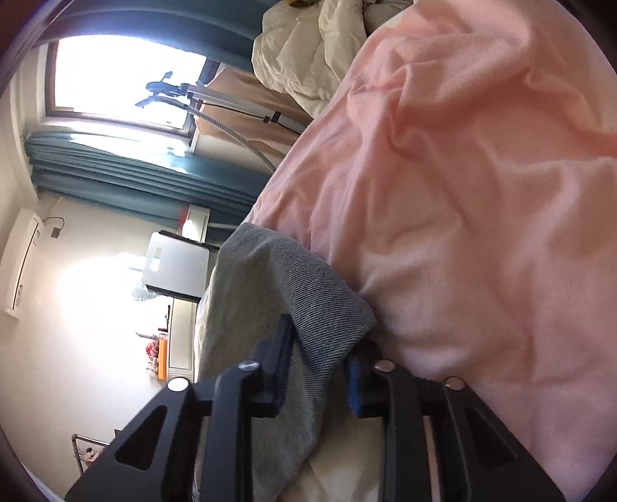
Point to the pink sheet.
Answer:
463,231
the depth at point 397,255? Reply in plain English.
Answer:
Close to 10.0 centimetres.
